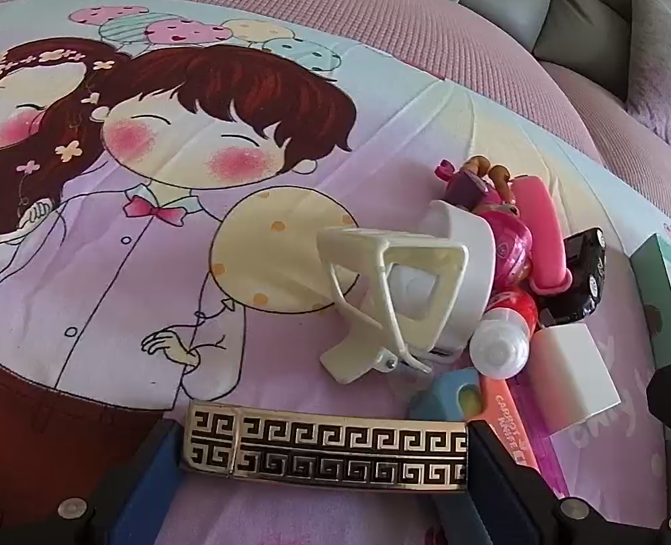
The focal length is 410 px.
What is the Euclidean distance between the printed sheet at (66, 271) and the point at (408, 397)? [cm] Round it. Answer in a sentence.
distance from the printed sheet at (66, 271) to the point at (408, 397) is roughly 13 cm

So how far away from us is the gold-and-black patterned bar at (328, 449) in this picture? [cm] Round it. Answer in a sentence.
From the lens, the gold-and-black patterned bar at (328, 449) is about 10 cm away.

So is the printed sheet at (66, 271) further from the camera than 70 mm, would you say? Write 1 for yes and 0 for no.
1

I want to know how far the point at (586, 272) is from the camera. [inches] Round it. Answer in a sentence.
The estimated depth of the point at (586, 272) from the camera is 7 in.

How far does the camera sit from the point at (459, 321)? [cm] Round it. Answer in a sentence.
The point at (459, 321) sits 13 cm from the camera.

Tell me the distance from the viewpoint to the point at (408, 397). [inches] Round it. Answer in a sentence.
The distance between the lens and the point at (408, 397) is 5 in.

